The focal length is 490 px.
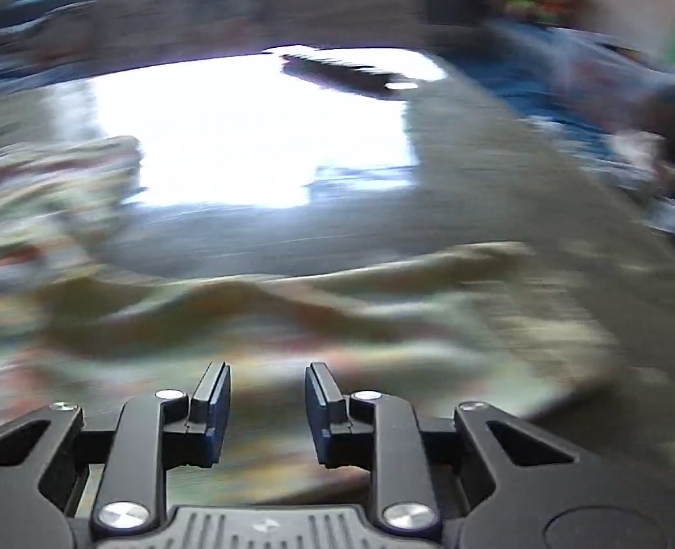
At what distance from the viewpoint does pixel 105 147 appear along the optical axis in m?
0.346

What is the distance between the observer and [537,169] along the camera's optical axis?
0.362 m

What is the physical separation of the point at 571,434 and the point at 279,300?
0.143 m

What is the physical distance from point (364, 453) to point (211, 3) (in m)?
1.808

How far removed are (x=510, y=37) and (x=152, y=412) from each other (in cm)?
198.8

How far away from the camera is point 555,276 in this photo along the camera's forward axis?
0.258 m

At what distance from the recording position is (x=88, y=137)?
383 mm

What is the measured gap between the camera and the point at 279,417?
7.18 inches

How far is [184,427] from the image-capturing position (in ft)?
0.300

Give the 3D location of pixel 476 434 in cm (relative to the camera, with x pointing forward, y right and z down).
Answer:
(8.1, 2.5, 2.8)

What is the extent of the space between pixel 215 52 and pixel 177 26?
0.171 metres

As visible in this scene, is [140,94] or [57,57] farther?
[57,57]

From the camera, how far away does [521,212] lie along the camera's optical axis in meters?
0.310

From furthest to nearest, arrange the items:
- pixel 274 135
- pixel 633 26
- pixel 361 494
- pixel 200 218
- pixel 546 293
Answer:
pixel 633 26, pixel 274 135, pixel 200 218, pixel 546 293, pixel 361 494

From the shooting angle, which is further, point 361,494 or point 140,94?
point 140,94

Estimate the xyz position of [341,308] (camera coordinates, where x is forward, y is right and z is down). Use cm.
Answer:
(22.1, 0.2, 1.6)

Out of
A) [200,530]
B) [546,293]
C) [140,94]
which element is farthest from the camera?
[140,94]

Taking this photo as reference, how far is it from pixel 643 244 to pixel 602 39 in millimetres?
1446

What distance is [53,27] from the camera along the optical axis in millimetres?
1407

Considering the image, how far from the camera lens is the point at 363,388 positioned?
0.192m

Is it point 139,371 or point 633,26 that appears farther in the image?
point 633,26

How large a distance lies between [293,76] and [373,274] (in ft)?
1.181

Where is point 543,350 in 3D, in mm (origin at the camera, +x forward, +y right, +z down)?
(210, 96, 35)
